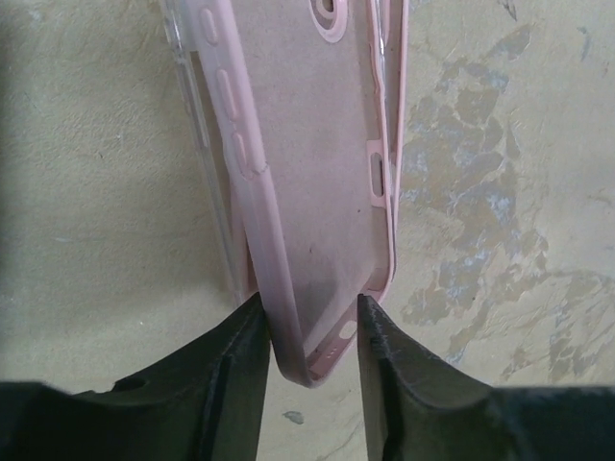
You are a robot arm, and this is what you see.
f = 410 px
the pink case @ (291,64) distance (gripper tips): 7.9 cm
